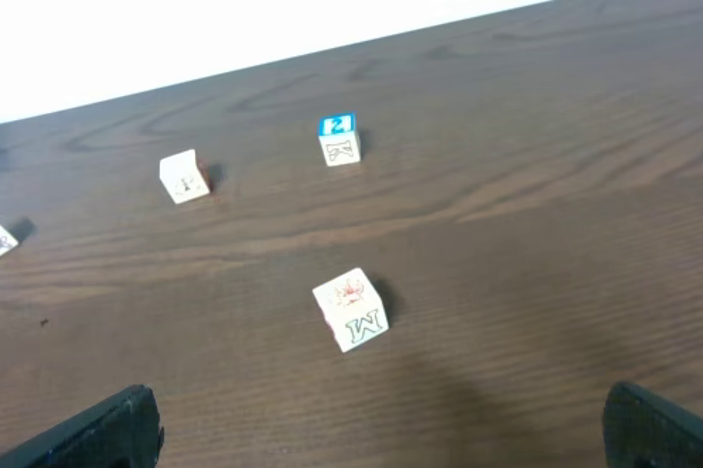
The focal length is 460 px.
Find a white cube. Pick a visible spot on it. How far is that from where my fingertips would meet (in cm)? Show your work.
Where the fingertips would meet: pixel (374, 421), depth ≈ 9.5 cm
White cube: pixel (183, 177), depth ≈ 37.6 cm
Ahead = object depth − fingertip depth = 37.6 − 9.5 = 28.1 cm
Right of the fingertips ≈ -15.7 cm
Down from the fingertips ≈ -9.7 cm
Distance = √(ahead² + right² + down²) = √(28.1² + (-15.7)² + (-9.7)²) = 33.6 cm
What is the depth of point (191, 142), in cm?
45.9
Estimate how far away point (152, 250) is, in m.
0.354
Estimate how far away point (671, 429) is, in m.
0.072
